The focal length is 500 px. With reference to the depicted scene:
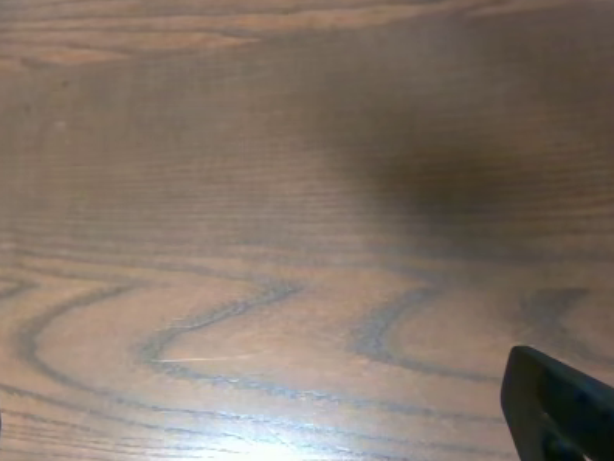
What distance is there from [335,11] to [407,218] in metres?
0.159

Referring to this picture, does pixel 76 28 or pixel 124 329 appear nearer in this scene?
pixel 124 329

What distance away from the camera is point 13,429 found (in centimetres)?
32.0

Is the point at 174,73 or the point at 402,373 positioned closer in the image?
the point at 402,373

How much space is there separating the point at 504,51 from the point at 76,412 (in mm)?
364

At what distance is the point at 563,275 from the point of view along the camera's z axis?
0.993 ft

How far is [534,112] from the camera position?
0.327 meters

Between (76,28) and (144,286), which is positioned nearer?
(144,286)

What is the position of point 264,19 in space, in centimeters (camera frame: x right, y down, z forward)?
(-3.2, -15.6, 36.8)

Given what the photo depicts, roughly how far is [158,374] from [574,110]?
0.994 feet

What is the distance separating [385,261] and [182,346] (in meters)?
0.139

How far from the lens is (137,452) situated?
0.307 m

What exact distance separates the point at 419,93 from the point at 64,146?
26.2 centimetres

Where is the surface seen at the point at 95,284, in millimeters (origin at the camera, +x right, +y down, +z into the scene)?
(-148, 38, 337)

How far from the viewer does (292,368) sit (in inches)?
12.14

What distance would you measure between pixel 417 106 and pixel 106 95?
0.754ft

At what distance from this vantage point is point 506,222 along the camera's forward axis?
12.34 inches

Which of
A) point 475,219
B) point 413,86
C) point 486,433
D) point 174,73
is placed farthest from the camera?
point 174,73

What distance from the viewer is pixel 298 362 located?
1.013ft

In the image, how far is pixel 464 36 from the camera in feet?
1.130

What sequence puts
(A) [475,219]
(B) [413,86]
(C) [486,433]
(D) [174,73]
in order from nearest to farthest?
(C) [486,433], (A) [475,219], (B) [413,86], (D) [174,73]

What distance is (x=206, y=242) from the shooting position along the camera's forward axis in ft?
1.094

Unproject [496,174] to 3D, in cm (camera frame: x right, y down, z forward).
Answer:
(11.2, -3.4, 32.1)
